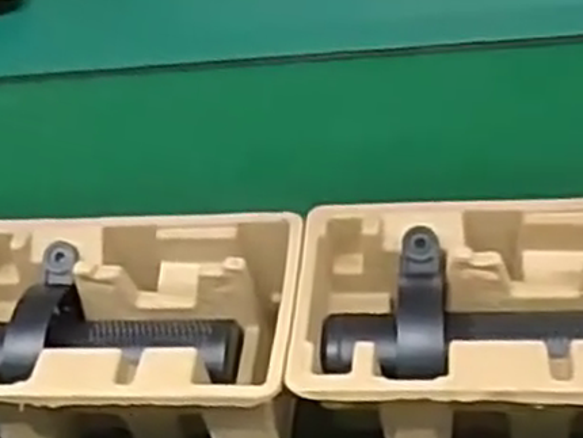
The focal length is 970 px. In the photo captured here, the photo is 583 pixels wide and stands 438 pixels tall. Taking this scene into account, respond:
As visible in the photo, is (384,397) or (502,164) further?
(502,164)

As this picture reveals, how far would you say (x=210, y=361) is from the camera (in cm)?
56.4

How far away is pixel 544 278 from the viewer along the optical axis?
0.59 m

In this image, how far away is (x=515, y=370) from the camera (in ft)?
1.64

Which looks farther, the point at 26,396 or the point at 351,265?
the point at 351,265

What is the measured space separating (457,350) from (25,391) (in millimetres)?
235

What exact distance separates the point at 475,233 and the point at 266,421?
0.17 meters

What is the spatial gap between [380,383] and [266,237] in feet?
0.45

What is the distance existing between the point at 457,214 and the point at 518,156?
19.7 cm

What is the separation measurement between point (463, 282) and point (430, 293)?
27mm

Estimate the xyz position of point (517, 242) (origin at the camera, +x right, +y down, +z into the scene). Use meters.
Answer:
(0.136, 0.014, 0.593)

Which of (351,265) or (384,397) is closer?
(384,397)

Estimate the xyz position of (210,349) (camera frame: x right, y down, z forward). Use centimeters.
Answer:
(-4.7, 7.6, 56.7)

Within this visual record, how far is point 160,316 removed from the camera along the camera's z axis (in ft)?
2.01

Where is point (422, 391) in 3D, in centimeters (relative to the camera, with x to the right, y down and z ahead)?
(6.6, 8.7, 50.0)

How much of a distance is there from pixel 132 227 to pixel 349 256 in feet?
0.46

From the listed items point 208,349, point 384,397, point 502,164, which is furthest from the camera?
point 502,164

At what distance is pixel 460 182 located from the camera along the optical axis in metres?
0.79

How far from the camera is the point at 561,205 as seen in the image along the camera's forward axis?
58.7 centimetres

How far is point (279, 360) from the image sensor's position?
0.53 m

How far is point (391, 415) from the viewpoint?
21.00 inches

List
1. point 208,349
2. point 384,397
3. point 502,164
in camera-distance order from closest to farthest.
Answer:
point 384,397 < point 208,349 < point 502,164

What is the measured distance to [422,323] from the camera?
0.54 metres
